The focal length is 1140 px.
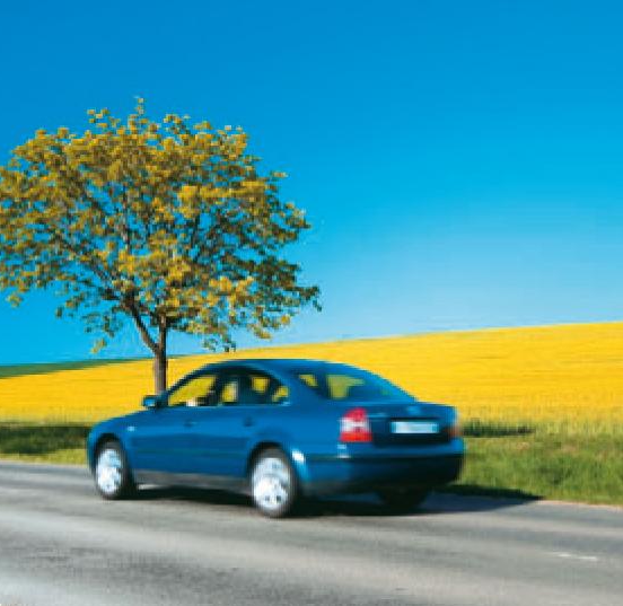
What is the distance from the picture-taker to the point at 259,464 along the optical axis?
12174mm

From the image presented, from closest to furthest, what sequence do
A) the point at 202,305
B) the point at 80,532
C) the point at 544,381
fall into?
the point at 80,532
the point at 202,305
the point at 544,381

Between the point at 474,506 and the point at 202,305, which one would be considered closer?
the point at 474,506

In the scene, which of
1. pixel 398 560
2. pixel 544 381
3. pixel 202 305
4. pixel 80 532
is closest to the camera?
pixel 398 560

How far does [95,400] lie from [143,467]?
36.8 metres

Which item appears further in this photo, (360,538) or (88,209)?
(88,209)

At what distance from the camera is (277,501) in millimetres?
11973

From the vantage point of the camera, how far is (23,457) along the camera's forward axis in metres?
24.4

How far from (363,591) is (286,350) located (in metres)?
70.1

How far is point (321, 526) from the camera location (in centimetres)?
1151

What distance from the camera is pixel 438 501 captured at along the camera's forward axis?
14.0 metres

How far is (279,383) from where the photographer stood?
12393 mm

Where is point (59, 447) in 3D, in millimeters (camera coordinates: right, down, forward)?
(-5875, 3365, 26541)

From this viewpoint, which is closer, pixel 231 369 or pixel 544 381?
pixel 231 369

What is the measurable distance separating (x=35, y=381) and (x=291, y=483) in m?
57.6

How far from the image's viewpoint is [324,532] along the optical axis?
11.0 m

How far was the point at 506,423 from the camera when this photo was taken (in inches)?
1026

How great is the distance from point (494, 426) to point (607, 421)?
8.00 ft

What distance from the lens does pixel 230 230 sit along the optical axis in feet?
97.8

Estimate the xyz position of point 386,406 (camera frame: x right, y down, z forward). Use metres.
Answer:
(0.78, 1.08, 11.80)

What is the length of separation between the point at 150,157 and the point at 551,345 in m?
35.6

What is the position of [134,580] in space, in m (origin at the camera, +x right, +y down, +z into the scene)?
(-1.28, 2.01, 8.25)

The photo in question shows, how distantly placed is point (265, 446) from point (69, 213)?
19871 mm
